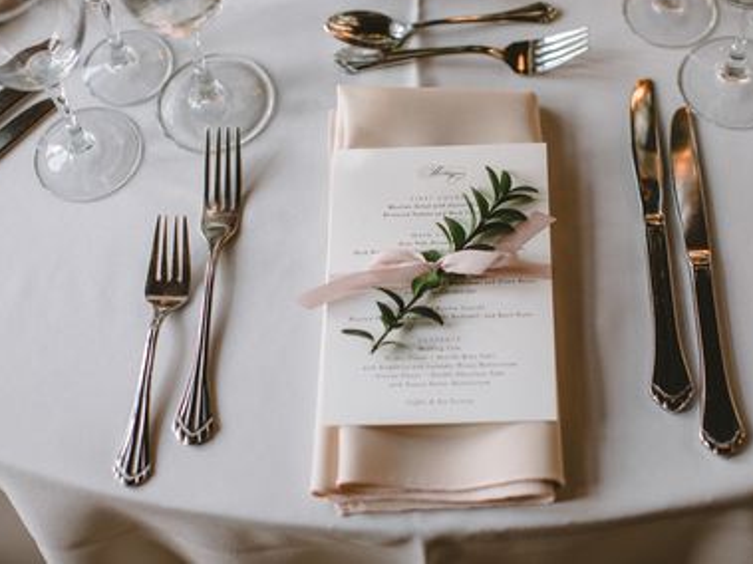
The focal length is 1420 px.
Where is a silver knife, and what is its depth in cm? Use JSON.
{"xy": [706, 314], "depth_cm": 82.4}
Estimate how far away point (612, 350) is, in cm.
82.2
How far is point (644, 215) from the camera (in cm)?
86.4
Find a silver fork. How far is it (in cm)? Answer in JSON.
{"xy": [217, 237], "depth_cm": 87.6}
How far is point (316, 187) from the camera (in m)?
0.899
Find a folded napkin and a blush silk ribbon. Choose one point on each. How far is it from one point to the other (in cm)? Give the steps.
Folded napkin: pixel (436, 445), depth ~ 78.9 cm
Blush silk ribbon: pixel (448, 263), depth ~ 82.0 cm
Offset across the image ~ 10.2 cm
Depth offset = 82.0 - 78.9 = 3.1 cm
Total distance = sqrt(offset across the image**2 + depth offset**2) = sqrt(10.2**2 + 3.1**2) = 10.7 cm
